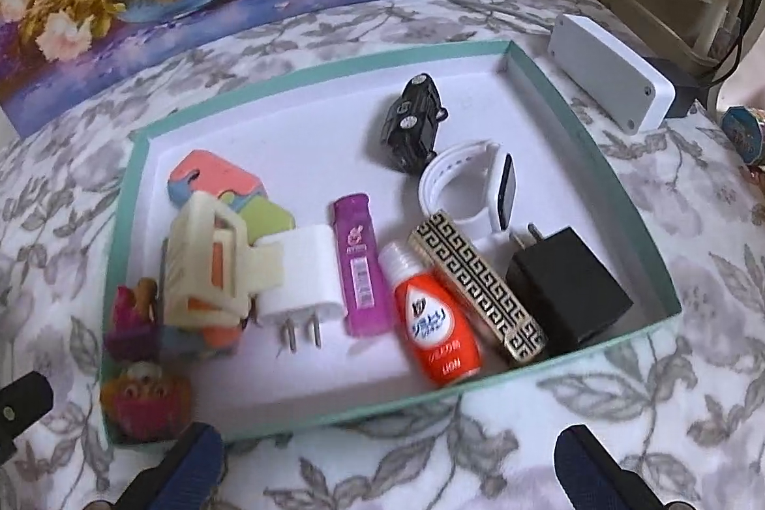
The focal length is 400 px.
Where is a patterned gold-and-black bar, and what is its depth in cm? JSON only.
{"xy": [476, 287], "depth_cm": 17.6}
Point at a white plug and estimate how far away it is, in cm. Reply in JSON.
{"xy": [300, 284], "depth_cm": 18.0}
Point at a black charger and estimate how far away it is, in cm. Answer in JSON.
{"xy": [570, 290], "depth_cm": 16.6}
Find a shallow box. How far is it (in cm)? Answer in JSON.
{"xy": [588, 148], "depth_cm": 20.7}
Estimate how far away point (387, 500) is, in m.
0.168
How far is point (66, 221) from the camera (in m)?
0.261
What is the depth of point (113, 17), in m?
0.276
